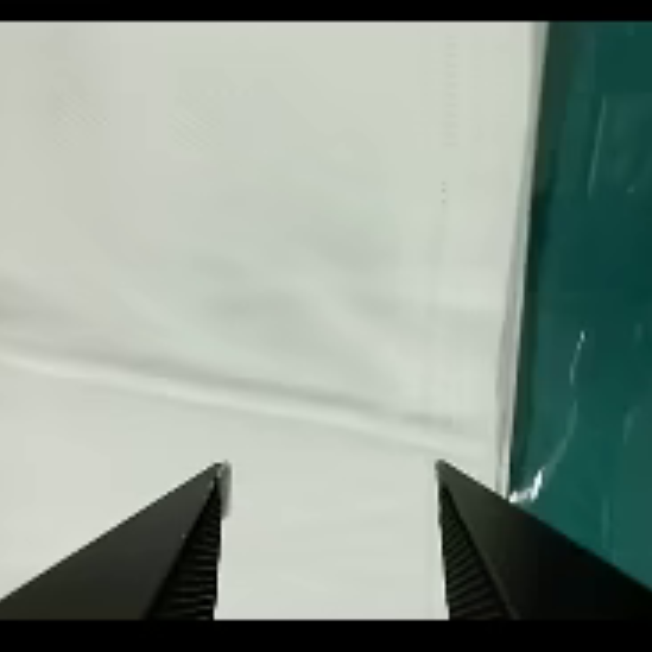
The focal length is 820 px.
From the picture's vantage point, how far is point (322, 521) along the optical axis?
0.282 m

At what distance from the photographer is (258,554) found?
0.294 m

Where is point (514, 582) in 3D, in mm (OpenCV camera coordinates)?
(29, 40, 126)

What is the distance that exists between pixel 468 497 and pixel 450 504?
0.040 ft

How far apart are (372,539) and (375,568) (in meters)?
0.012

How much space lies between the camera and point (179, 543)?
126 mm

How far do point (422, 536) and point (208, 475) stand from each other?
136mm

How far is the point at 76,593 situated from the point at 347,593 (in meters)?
0.198

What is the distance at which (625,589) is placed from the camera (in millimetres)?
114

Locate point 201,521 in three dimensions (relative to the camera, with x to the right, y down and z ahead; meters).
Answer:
(-0.021, 0.034, 0.139)

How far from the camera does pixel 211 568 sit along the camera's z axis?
15.0 cm

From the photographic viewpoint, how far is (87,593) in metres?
0.106

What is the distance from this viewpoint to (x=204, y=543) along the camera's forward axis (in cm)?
14.3

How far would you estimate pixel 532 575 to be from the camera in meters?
0.120

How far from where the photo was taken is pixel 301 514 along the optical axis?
0.927 ft

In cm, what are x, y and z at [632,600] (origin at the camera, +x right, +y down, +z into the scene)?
(4.1, 3.7, 11.1)
